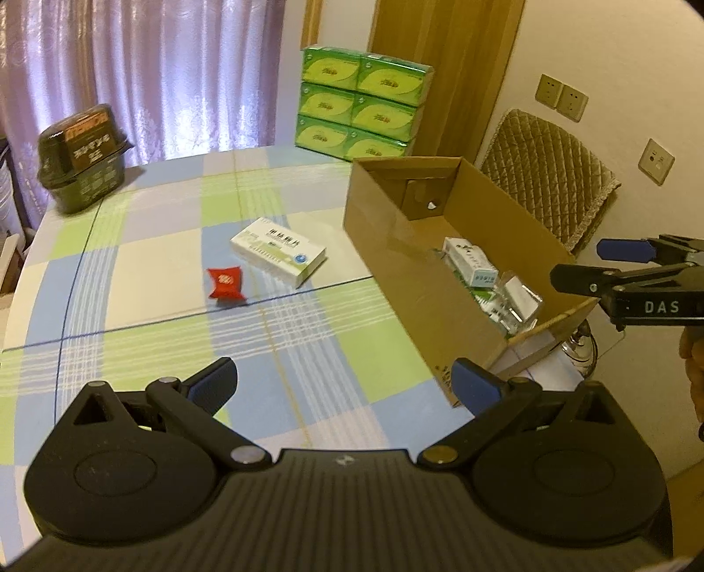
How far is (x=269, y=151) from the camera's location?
700 millimetres

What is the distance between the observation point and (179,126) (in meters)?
1.273

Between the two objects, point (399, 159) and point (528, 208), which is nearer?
point (399, 159)

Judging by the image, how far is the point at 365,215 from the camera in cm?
44.7

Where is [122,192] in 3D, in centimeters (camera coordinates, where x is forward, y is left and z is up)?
(52.9, 44.3, 17.7)

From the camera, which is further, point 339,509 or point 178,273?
point 178,273

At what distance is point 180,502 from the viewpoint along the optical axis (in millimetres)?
42

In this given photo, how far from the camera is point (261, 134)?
58.04 inches

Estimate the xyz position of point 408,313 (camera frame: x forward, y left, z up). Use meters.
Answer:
(0.394, -0.077, -0.039)

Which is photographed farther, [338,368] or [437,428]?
[338,368]

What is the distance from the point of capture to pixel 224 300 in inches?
15.80

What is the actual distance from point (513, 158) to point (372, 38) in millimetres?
526

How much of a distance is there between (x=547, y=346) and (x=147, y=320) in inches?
19.50

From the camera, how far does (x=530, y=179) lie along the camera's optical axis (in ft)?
2.615

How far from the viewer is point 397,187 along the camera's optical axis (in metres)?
0.510

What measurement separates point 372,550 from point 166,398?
7.0cm

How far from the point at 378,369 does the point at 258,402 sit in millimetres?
139
